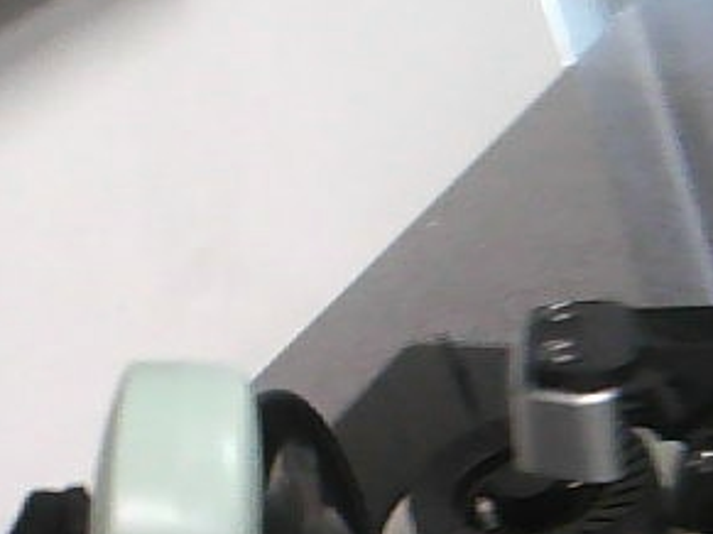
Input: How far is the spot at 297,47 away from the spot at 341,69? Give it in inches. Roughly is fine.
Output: 2 inches
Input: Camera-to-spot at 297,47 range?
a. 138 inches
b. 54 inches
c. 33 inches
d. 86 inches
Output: c
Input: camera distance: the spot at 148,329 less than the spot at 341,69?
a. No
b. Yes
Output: b
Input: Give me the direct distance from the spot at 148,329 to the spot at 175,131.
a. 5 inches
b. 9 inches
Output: a
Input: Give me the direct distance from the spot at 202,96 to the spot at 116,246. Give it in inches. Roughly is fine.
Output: 5 inches
